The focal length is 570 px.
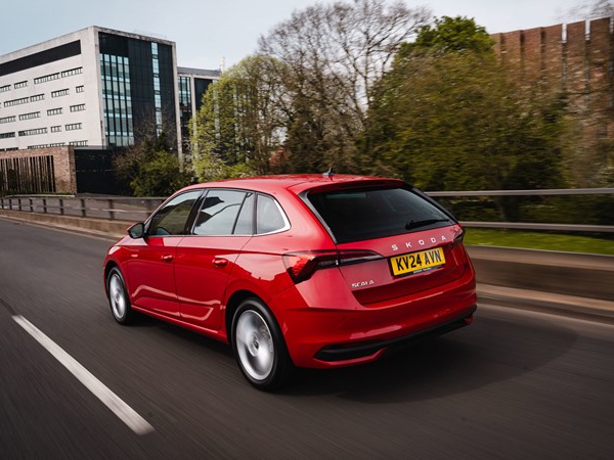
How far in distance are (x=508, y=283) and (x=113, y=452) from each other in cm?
517

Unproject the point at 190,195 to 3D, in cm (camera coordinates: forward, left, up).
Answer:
(541, 110, 32)

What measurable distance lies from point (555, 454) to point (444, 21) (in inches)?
1621

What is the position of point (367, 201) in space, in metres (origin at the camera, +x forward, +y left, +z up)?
(4.24, -0.45, 0.21)

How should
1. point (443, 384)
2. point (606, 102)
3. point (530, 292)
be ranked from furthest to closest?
point (606, 102), point (530, 292), point (443, 384)

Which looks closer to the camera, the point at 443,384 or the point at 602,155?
the point at 443,384

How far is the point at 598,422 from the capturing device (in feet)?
10.9

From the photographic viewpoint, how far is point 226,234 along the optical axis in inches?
179

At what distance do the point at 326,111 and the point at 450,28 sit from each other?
20.6 m

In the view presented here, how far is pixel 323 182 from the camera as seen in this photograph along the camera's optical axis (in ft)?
14.2

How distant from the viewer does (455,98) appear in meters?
15.3

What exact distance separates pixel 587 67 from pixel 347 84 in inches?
515

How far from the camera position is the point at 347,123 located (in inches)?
908

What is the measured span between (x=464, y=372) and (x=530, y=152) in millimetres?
10966

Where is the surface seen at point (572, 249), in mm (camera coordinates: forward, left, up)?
(8778, -4068, -305)

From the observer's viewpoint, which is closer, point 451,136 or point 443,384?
point 443,384

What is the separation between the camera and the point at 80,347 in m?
5.56

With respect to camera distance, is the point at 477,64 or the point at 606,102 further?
the point at 477,64

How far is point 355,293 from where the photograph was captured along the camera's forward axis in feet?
12.2

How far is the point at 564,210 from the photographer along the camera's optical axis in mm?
7606

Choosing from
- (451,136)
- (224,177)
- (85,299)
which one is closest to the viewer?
(85,299)

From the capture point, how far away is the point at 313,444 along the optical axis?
3.26 meters

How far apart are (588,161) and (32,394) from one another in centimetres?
1185
